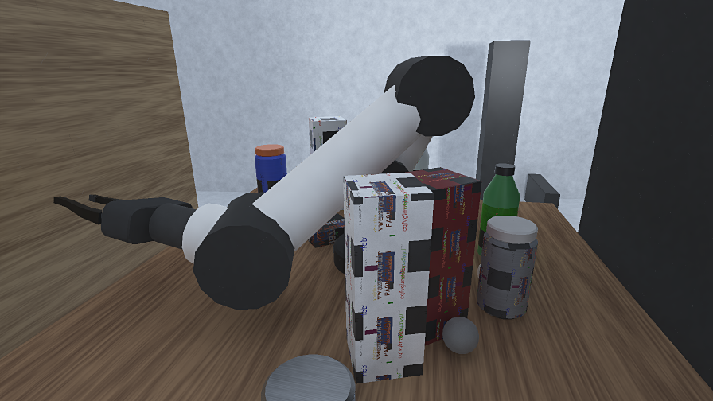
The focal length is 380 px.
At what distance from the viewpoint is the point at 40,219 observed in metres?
0.661

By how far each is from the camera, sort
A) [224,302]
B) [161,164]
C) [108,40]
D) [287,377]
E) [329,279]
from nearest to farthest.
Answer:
[287,377]
[224,302]
[329,279]
[108,40]
[161,164]

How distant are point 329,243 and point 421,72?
0.347m

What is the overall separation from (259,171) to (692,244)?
28.65 inches

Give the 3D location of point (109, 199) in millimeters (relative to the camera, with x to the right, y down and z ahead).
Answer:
(-372, -2, 570)

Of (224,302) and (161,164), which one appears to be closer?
(224,302)

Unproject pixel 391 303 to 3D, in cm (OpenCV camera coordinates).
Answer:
(3.3, 9.9, 36.3)

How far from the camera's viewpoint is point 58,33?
67.2 cm

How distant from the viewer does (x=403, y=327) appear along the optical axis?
14.72 inches

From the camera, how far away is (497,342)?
0.446 metres

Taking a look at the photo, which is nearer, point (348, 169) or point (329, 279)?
point (348, 169)

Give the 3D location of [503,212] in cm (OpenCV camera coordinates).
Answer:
(23.4, 2.0, 60.4)

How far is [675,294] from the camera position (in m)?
0.548

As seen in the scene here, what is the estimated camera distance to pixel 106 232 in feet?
1.547

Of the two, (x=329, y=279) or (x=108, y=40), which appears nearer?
(x=329, y=279)

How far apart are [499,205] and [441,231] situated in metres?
0.248

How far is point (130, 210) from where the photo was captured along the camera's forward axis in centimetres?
46.1

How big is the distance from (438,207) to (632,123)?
0.545m

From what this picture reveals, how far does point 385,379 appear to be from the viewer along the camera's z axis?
0.392 meters

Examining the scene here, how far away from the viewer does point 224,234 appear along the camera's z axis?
39.6cm

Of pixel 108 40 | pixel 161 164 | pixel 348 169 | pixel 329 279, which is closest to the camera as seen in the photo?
pixel 348 169

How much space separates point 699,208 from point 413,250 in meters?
0.443

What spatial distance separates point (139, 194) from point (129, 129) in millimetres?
150
